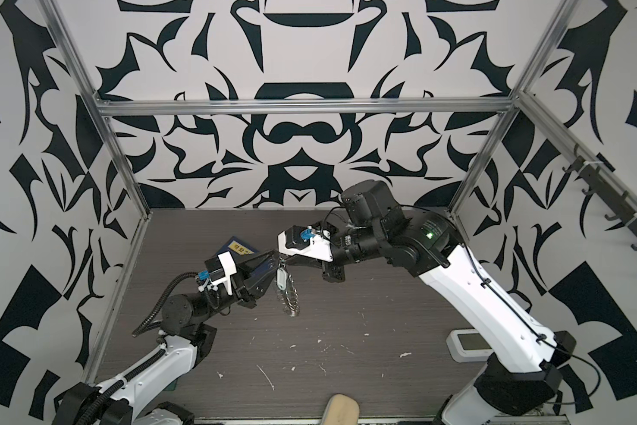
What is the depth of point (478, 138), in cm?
104.2
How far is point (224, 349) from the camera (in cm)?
89.1
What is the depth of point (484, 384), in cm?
47.3
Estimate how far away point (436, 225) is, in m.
0.448
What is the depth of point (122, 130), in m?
1.013
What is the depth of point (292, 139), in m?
1.058
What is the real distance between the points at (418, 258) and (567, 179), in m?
0.631
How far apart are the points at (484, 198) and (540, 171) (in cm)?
25.0
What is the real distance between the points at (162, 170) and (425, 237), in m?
0.966
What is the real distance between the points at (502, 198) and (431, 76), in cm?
43.2
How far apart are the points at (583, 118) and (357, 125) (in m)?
0.539
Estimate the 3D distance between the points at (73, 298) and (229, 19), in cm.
81.3
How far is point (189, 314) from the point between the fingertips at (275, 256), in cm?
19.0
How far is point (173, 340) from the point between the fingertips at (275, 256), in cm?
24.2
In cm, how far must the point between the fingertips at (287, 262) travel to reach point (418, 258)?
25.3
